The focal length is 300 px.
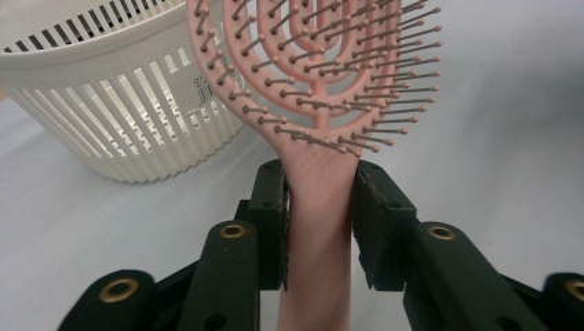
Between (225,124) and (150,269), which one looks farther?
(225,124)

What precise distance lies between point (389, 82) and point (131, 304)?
8.3 cm

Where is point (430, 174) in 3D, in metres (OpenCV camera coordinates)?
(0.091, 0.006, 0.196)

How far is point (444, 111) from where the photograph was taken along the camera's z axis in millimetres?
234

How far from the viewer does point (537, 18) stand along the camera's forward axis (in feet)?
1.02

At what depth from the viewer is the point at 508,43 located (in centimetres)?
28.5

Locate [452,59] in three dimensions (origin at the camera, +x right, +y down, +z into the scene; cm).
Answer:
(14.9, -9.9, 27.7)

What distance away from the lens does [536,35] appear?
290 mm

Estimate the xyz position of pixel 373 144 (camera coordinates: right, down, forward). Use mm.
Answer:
(59, -16, 217)

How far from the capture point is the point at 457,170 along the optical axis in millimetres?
196

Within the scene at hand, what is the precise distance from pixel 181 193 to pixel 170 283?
14.6 centimetres

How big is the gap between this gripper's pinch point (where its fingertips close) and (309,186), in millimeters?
26

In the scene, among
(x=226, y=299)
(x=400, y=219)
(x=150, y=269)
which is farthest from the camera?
(x=150, y=269)

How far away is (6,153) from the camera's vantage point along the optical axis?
9.54 inches

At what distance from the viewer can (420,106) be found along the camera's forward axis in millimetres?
237

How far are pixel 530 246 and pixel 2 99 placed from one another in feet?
1.49

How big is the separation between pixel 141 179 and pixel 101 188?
35mm

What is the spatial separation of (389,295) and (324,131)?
10.7cm

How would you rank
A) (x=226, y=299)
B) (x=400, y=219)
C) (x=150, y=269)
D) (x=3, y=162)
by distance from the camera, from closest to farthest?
(x=226, y=299), (x=400, y=219), (x=150, y=269), (x=3, y=162)

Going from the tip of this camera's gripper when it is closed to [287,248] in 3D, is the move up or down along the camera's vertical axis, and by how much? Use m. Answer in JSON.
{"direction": "down", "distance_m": 0.017}

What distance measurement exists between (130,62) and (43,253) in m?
0.13

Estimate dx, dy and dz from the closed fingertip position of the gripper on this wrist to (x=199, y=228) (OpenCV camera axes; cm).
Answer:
(-6.7, 3.1, 7.1)

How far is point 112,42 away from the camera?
5.14 inches

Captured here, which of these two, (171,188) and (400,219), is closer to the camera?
(400,219)

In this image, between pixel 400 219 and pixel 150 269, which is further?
pixel 150 269

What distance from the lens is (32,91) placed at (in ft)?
0.48

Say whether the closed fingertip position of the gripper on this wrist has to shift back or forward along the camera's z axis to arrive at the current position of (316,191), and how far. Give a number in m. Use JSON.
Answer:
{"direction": "back", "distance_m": 0.026}
